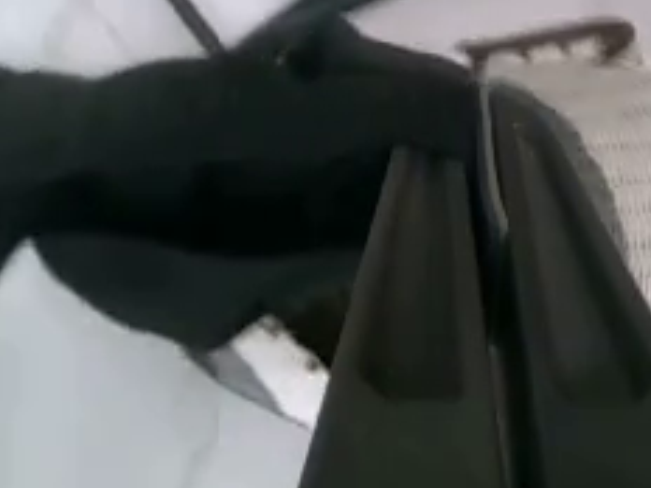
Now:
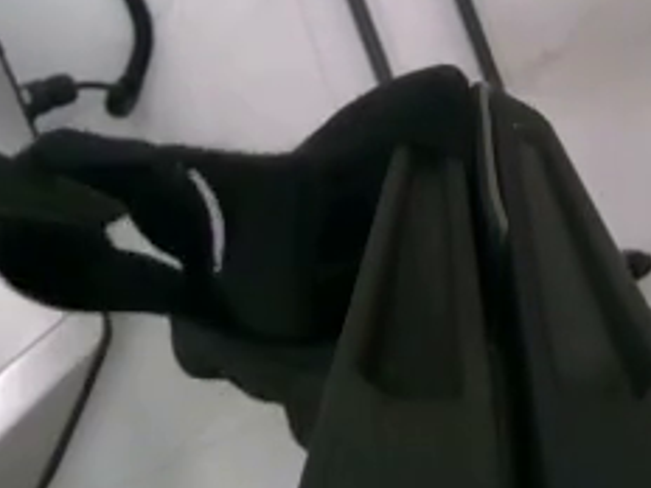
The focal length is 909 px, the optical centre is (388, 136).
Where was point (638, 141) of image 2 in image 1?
out of view
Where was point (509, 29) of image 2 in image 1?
out of view
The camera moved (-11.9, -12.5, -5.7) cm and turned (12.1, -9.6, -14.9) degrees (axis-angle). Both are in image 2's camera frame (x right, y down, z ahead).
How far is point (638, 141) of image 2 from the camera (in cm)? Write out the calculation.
Match in image 1: out of view, so can't triangulate
Depth by eye: about 122.1 cm
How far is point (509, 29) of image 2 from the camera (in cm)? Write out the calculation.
Match in image 1: out of view, so can't triangulate
Depth by eye: about 115.8 cm
